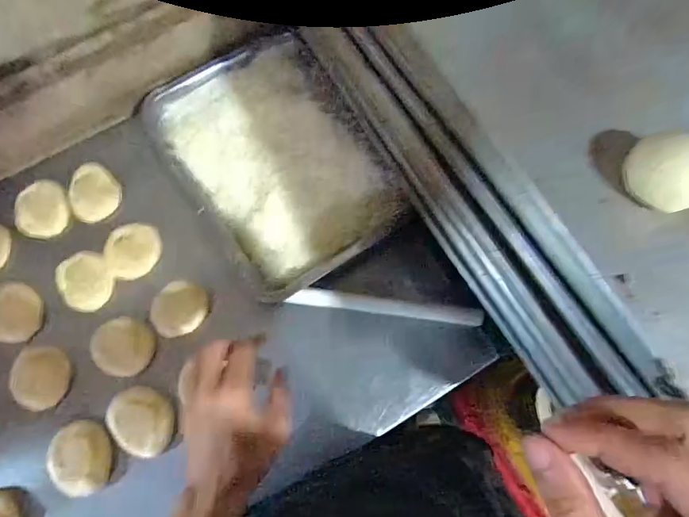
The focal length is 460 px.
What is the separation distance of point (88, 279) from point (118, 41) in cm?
30.3

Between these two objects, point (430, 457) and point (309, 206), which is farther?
point (309, 206)

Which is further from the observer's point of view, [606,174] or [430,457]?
[430,457]

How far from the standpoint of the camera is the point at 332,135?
0.61 m

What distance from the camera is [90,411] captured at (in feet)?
1.89

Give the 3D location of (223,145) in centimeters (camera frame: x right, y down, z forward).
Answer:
(-16.6, -15.5, 63.2)

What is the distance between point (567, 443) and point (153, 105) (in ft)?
2.13

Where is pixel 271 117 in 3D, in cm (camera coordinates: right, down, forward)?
(-10.0, -19.4, 63.4)

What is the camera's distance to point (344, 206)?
60.5cm

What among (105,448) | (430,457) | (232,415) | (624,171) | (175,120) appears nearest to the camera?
(624,171)

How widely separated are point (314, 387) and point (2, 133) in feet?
1.73

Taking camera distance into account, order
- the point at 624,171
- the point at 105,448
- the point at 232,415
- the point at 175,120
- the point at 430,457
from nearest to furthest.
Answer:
1. the point at 624,171
2. the point at 232,415
3. the point at 430,457
4. the point at 105,448
5. the point at 175,120

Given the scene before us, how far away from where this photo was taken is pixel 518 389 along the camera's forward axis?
1.737ft

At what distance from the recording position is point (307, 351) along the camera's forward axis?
581 millimetres

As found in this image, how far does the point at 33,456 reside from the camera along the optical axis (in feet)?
1.82

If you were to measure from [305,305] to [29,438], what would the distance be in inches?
14.48

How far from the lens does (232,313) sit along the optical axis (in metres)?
0.60

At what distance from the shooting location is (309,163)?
2.006ft

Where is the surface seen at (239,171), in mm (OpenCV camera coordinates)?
(-145, -120, 634)

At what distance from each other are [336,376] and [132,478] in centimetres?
26.3

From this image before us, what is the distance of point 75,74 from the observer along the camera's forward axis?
581mm

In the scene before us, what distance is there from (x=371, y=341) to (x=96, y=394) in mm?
354

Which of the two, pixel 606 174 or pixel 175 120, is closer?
pixel 606 174
